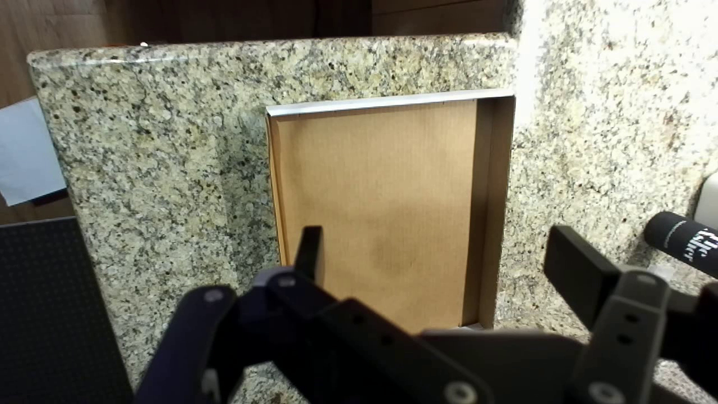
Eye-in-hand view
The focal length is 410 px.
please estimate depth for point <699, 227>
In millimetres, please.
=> 713 millimetres
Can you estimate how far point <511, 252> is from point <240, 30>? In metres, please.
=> 1.180 metres
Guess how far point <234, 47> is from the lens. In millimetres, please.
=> 470 millimetres
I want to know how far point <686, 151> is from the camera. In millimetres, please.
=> 718 millimetres
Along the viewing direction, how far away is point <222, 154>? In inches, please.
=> 19.9 inches
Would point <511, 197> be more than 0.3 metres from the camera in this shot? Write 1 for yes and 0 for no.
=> 1
